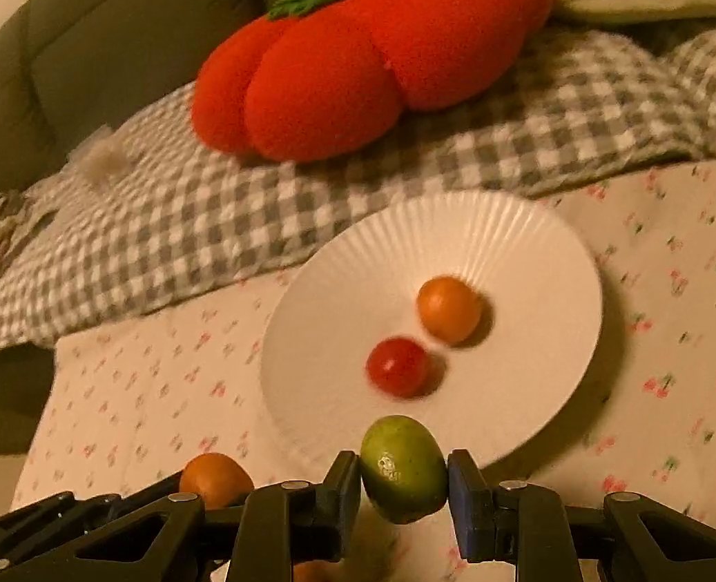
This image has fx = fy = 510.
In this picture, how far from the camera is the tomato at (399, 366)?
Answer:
About 293 millimetres
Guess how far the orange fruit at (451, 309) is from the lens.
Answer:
About 299 millimetres
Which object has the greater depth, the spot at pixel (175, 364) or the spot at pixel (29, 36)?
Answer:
The spot at pixel (29, 36)
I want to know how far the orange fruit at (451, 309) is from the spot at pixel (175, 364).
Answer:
About 266 millimetres
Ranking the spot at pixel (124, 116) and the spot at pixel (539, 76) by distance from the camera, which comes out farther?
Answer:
The spot at pixel (124, 116)
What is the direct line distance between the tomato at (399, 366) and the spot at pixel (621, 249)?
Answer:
About 172 millimetres
